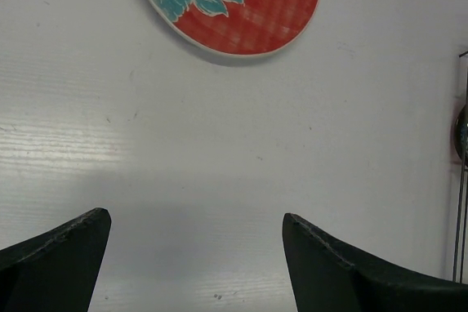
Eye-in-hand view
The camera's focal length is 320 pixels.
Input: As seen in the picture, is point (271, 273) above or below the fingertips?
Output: below
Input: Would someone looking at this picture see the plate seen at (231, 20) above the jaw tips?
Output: yes
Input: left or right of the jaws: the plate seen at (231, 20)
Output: right
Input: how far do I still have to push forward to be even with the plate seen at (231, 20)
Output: ~26 cm
